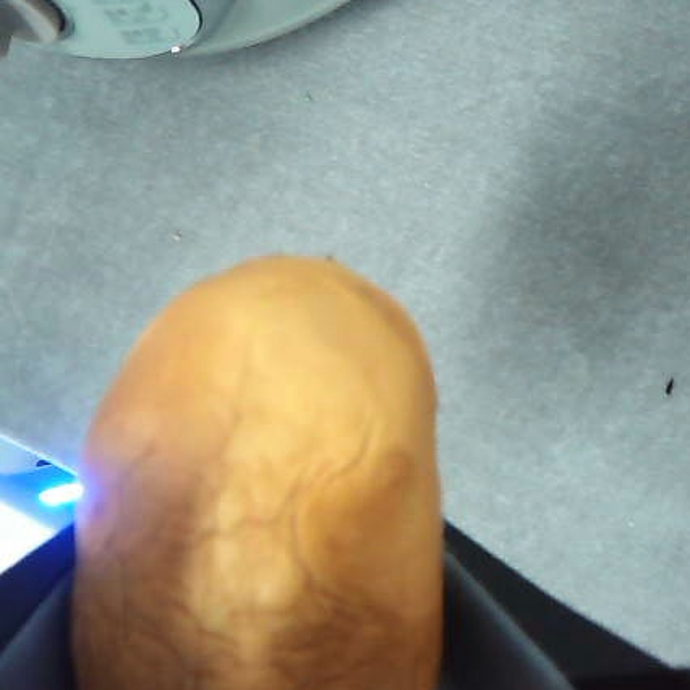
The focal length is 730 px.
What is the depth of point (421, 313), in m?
0.273
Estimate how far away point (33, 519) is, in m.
0.318
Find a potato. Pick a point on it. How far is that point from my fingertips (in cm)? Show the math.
Where the fingertips would meet: pixel (277, 558), depth: about 12.3 cm
Potato: pixel (261, 418), depth: about 8.7 cm
Forward = object depth - fingertip depth = 8.7 - 12.3 = -3.6 cm
Right of the fingertips: about -0.2 cm
Down from the fingertips: about -2.5 cm
Distance = sqrt(forward^2 + right^2 + down^2) = sqrt((-3.6)^2 + (-0.2)^2 + (-2.5)^2) = 4.4 cm
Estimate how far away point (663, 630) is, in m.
0.265
